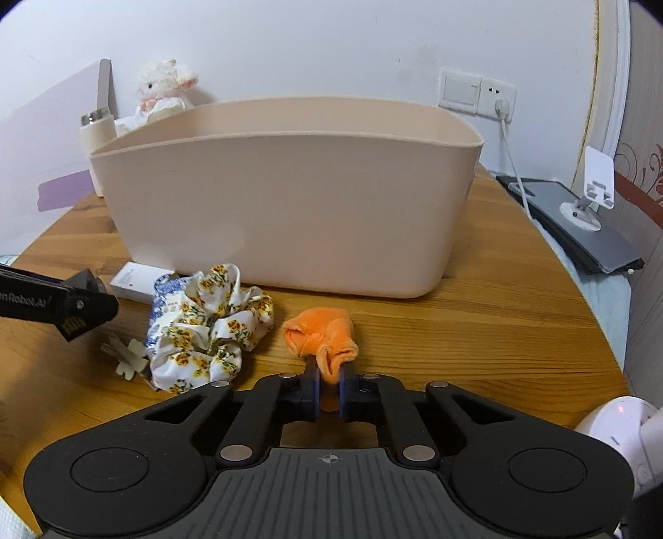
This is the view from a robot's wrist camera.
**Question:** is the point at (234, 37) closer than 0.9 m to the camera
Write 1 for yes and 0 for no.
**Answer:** 1

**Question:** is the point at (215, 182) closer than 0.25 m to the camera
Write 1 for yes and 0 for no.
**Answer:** 1

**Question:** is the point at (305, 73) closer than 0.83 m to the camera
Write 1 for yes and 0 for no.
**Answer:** 1

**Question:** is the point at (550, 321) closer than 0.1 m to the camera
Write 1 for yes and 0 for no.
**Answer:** 0

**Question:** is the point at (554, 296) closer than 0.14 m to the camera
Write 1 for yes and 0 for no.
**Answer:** 0

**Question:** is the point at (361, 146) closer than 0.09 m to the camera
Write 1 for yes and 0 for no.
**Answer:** 0

